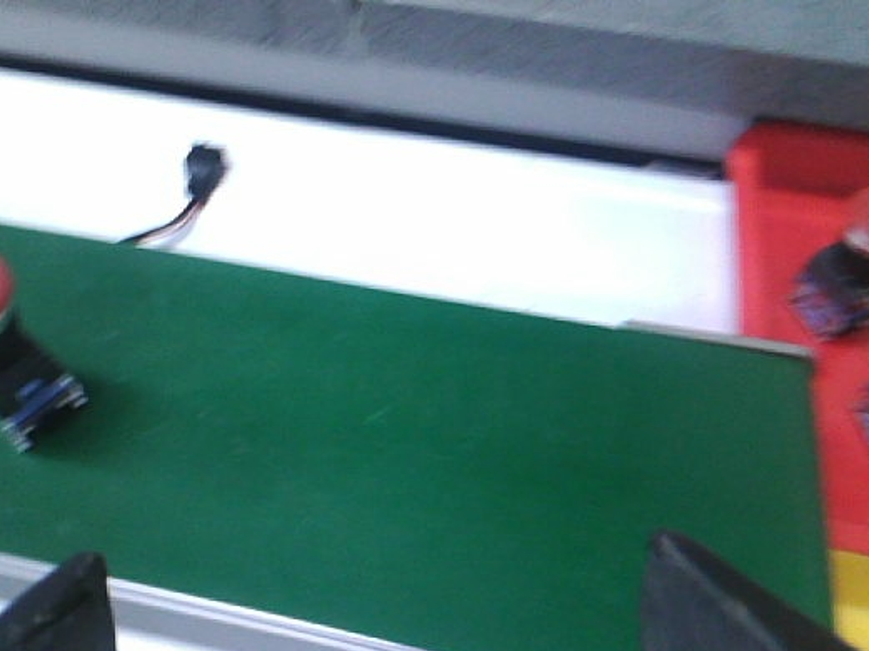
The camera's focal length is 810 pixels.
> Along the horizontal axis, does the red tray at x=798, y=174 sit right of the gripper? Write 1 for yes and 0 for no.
1
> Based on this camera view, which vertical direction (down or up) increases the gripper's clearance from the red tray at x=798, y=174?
down
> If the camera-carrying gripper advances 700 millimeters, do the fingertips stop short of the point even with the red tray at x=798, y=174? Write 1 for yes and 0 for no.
0
